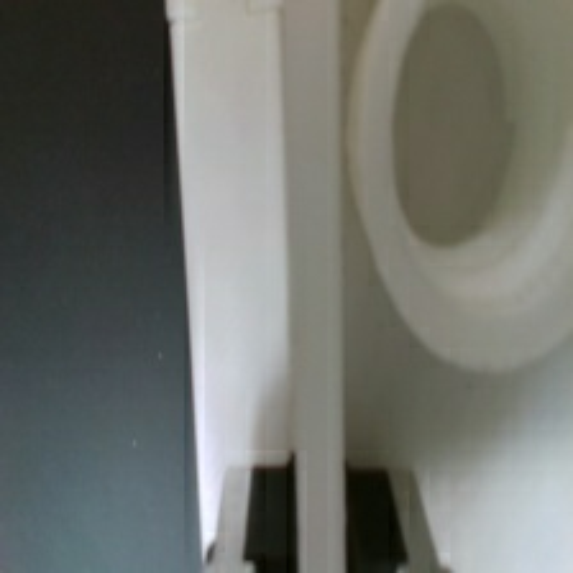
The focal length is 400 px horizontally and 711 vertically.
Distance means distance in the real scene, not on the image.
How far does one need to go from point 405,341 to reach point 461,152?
0.072 feet

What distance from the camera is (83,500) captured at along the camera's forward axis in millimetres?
132

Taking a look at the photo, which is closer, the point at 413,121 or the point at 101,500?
the point at 413,121

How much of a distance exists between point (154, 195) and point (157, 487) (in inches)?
2.02

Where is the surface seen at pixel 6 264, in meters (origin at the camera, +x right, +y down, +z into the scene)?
(-0.087, -0.003, 0.124)

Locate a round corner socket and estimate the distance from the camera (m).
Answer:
[474, 180], 0.074 m

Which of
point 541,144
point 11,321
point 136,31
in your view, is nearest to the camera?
point 541,144

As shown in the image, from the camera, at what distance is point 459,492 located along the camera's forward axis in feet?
0.262

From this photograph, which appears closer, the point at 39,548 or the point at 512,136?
the point at 512,136

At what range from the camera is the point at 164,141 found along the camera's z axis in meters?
0.109

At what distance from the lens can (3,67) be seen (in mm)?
115

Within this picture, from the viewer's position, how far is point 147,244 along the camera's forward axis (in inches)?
4.48

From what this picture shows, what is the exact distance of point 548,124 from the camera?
0.226 ft

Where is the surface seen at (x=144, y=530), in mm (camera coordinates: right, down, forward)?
(-46, 44, 129)

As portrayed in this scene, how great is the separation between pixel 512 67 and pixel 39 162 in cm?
12.0

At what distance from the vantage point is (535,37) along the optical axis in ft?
0.223

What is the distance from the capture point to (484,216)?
75 mm

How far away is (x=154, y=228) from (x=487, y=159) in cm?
8.3
